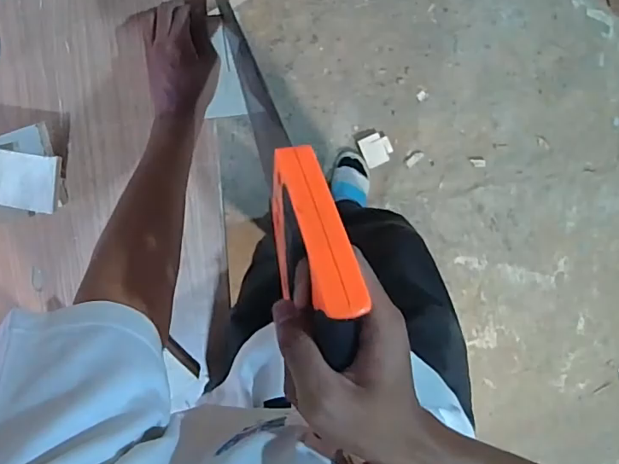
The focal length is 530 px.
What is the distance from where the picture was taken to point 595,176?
58.97 inches

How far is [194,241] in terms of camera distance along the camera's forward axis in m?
0.632

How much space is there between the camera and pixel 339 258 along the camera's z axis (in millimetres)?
260

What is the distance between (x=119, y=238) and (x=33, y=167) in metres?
0.256

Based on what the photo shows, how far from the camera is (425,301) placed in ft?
2.403

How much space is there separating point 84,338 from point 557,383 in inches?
73.97

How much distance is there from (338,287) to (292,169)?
84mm

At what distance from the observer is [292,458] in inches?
11.26

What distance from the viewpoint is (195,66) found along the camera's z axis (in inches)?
20.35

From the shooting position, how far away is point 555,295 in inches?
63.39

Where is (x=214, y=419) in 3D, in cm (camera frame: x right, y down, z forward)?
(-6.2, 13.4, 35.1)

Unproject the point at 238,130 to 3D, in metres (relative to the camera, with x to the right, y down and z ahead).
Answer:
(-0.179, -0.261, 1.323)

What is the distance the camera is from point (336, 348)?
0.888ft

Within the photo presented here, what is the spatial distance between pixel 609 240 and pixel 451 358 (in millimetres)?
1294

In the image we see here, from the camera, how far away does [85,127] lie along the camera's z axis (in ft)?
1.905

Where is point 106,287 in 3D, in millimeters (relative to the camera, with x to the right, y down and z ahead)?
(-134, 39, 333)
